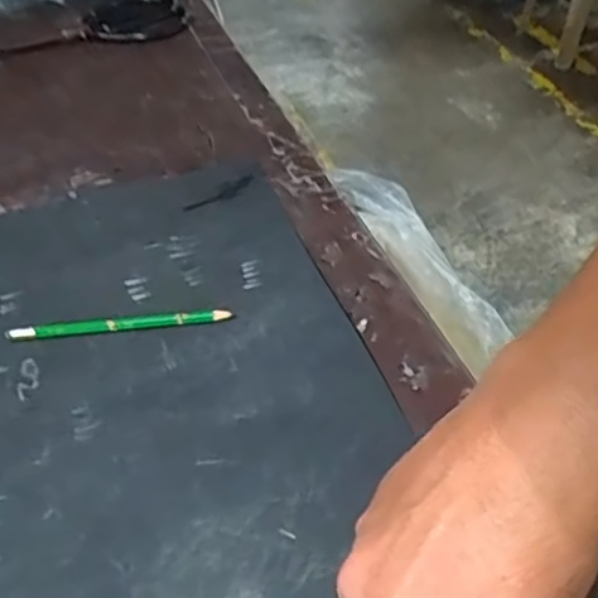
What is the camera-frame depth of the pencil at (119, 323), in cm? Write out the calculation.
Edge pixels: (4, 334), (233, 313)
True size across the view ~ 14.6 cm
Size in the image = sqrt((233 - 4)**2 + (334 - 313)**2) = 230 px
Focal length ~ 730 px
Depth = focal length * true size / size in the image = 730 * 14.6 / 230 = 46.3 cm
